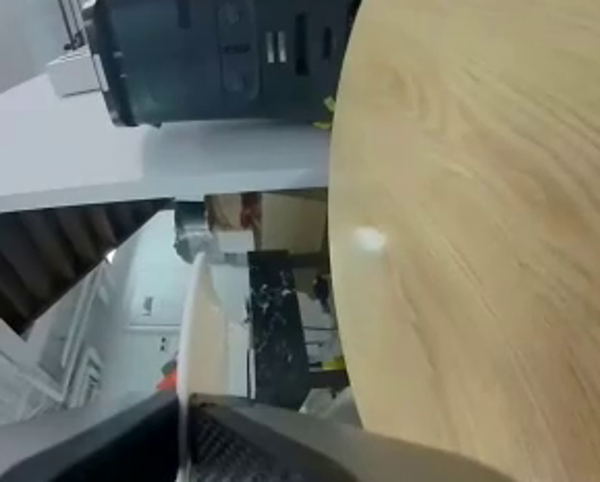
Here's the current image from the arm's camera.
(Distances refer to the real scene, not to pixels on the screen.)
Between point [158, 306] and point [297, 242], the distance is 2.9 m.
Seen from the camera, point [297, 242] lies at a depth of 1.3 m.
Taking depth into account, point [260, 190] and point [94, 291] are 2.8 m apart.
